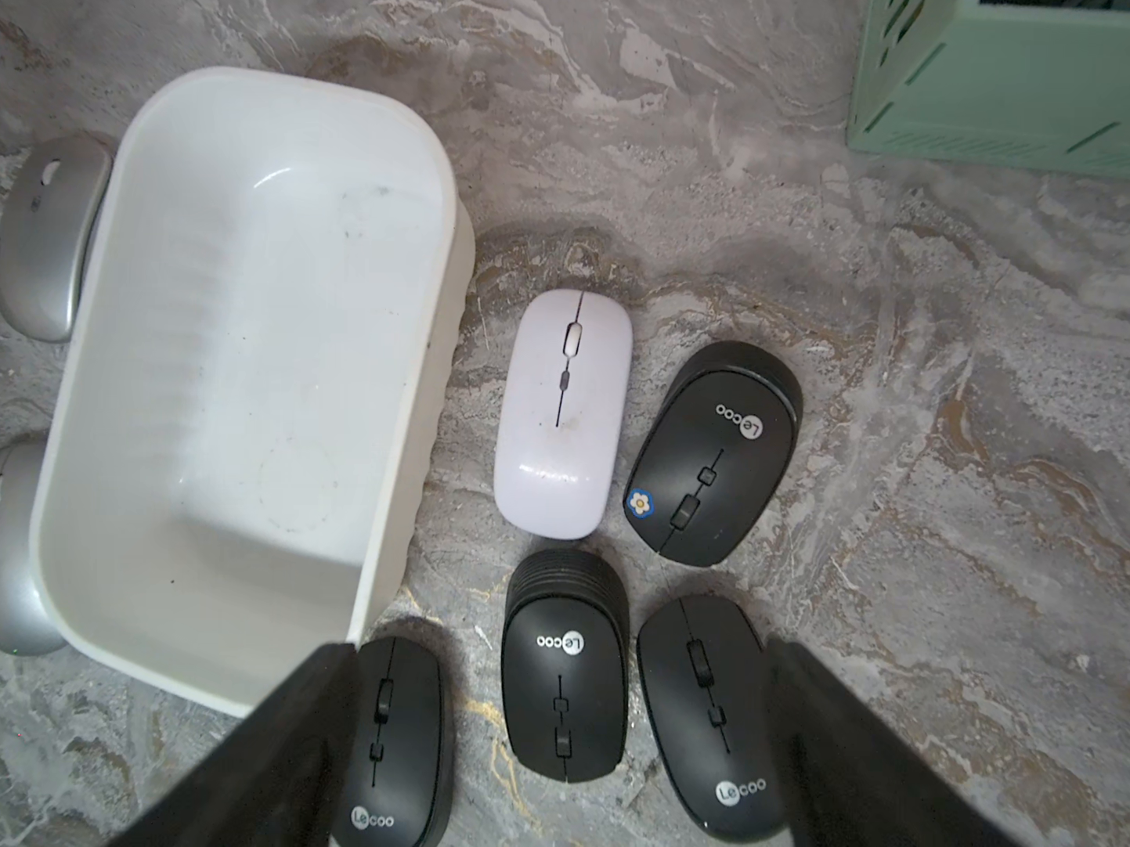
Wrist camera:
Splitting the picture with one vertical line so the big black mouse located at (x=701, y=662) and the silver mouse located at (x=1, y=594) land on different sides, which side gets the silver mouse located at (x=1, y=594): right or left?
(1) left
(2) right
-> (1) left
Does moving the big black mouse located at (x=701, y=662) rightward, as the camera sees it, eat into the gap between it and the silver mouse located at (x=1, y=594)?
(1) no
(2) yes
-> (1) no
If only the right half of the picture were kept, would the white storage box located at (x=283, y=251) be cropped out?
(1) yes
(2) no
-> (1) yes
